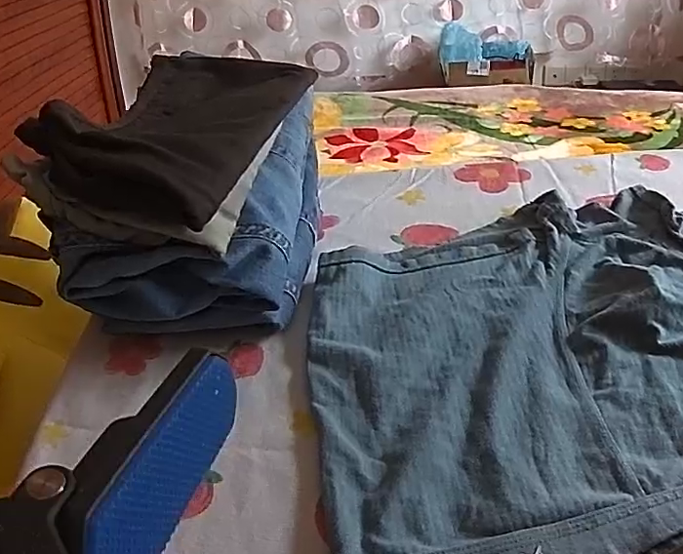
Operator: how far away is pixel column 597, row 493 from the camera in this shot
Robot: Approximately 10.0 inches.
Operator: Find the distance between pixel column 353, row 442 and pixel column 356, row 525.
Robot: Close to 2.0 inches.
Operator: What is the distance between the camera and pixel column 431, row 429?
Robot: 11.9 inches, roughly.
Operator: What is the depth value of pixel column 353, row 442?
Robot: Depth: 12.1 inches.
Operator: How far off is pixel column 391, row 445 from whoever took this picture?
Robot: Its depth is about 11.9 inches.
